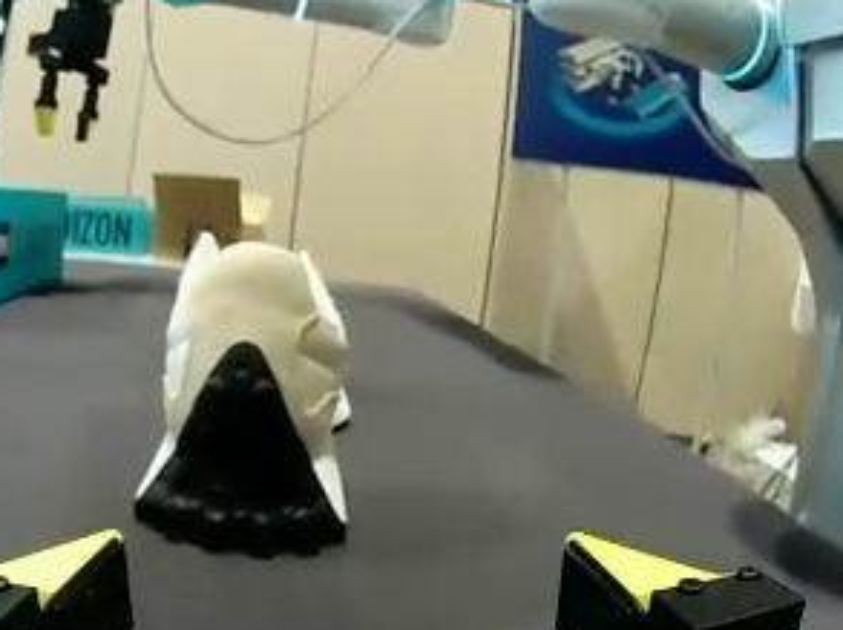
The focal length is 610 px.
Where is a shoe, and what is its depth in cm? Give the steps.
Pixel: (243, 478)
Edges: (235, 551), (278, 249)
Size in the image = √((278 − 235)² + (551 − 249)²) = 305 px
Real size ≈ 12.4 cm
Distance = focal length × real size ÷ size in the image = 610 × 12.4 ÷ 305 = 24.8 cm
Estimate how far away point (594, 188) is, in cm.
235.6
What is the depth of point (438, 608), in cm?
21.0
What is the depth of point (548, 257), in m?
2.413
